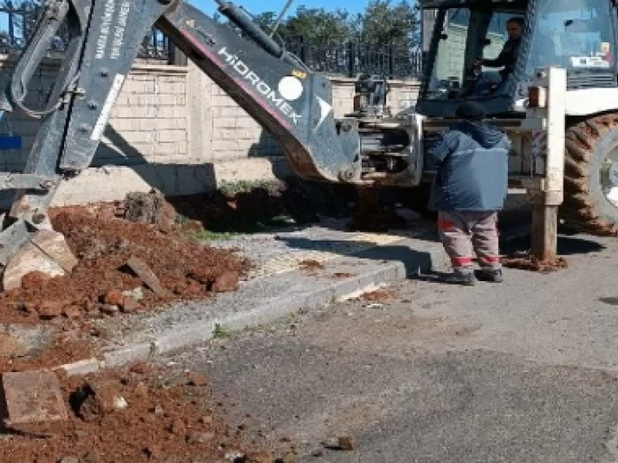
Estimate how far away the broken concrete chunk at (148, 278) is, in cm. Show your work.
Edge pixels: (129, 258), (169, 298)
Actual size: about 41.7 cm
Apparent size = sqrt((169 - 129)^2 + (298 - 258)^2) = 57 px
Focal length: about 880 px
Depth = focal length * actual size / apparent size = 880 * 41.7 / 57 = 643.8 cm
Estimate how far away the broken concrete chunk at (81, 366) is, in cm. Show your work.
Edge pixels: (64, 371), (103, 361)
Actual size: about 22.3 cm
Apparent size = sqrt((103 - 64)^2 + (371 - 361)^2) = 40 px
Depth = focal length * actual size / apparent size = 880 * 22.3 / 40 = 490.6 cm
